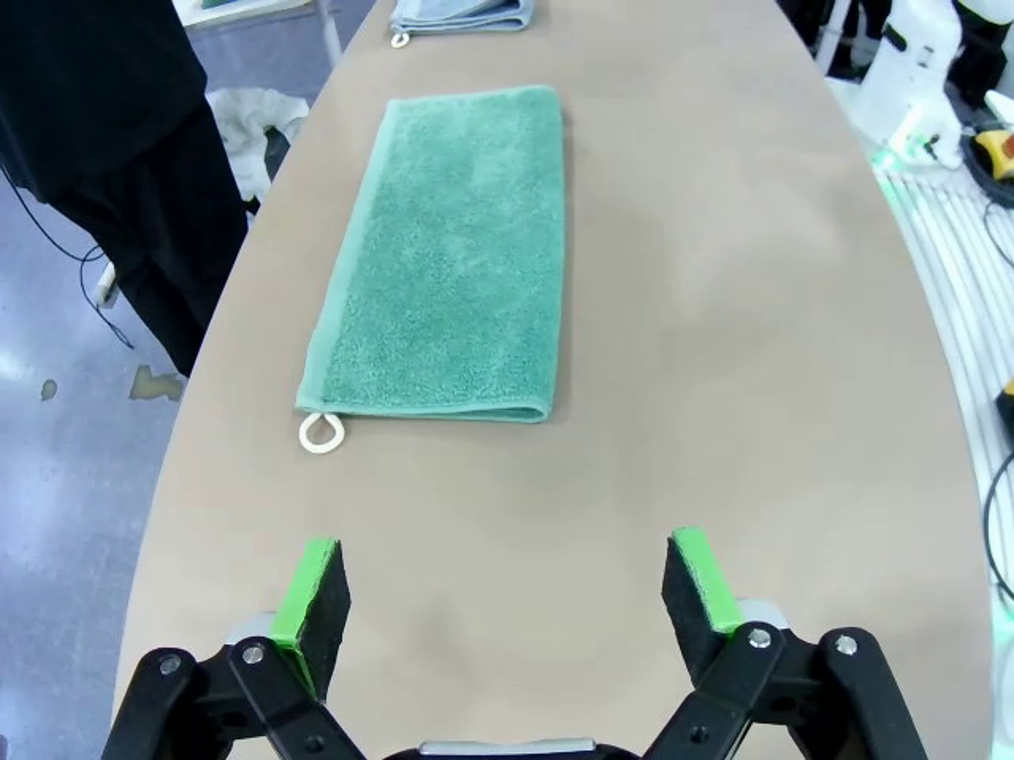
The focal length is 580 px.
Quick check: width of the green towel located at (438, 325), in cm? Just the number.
17.8
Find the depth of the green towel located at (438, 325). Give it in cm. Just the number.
40.3
